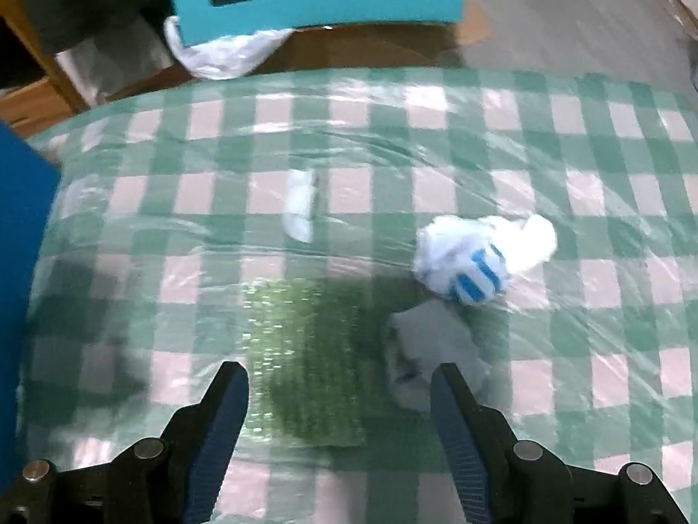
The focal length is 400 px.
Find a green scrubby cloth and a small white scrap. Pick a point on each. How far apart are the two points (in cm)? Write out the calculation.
Green scrubby cloth: at (315, 366), depth ≈ 23.6 cm
Small white scrap: at (300, 207), depth ≈ 27.3 cm
Offset in the image plane ≈ 10.2 cm
Depth offset = 27.3 − 23.6 = 3.7 cm
Distance = √(offset in the image plane² + depth offset²) = √(10.2² + 3.7²) = 10.9 cm
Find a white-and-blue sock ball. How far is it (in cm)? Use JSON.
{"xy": [481, 259], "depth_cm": 21.8}
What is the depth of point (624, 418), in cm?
20.8
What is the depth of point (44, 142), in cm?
32.8
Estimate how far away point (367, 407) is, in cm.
23.7
